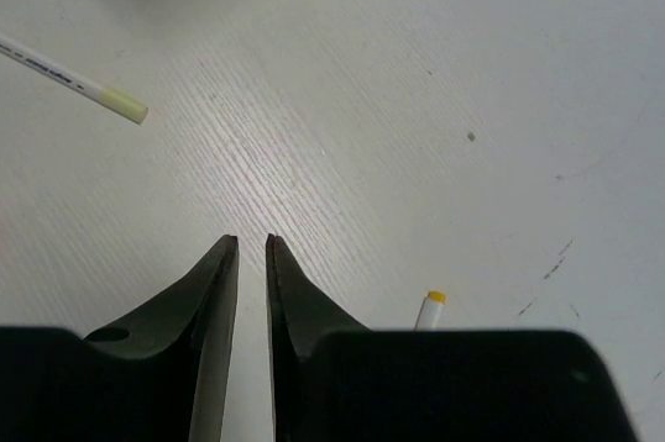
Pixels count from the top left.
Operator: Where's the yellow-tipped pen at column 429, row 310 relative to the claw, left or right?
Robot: right
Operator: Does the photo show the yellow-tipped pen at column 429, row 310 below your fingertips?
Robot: yes
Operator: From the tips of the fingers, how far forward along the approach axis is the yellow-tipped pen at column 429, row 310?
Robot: approximately 6.4 centimetres
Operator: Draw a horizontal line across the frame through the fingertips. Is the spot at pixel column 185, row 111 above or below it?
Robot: above
